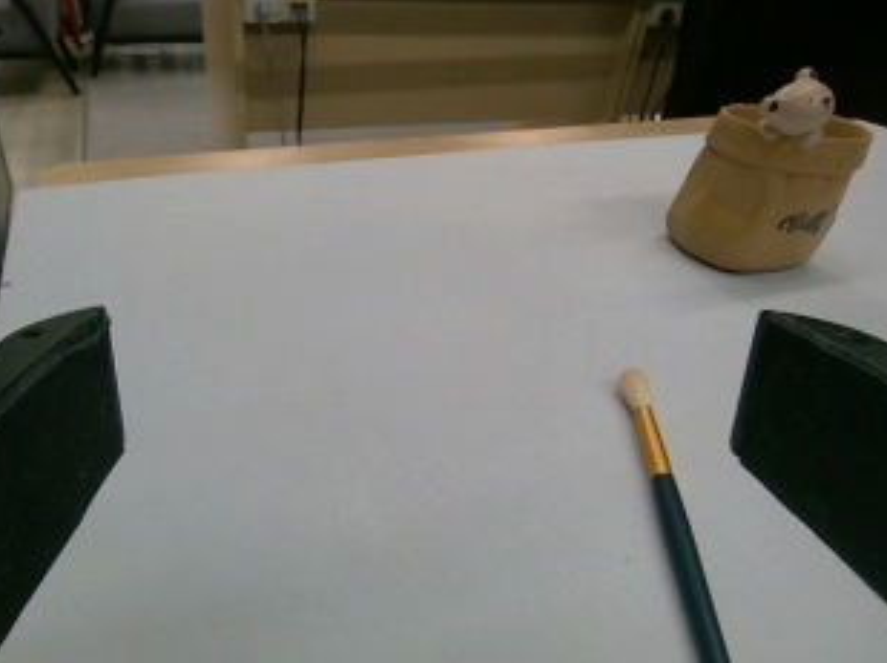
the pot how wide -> I'd estimate 0.076 m.
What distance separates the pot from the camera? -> Around 0.321 m.
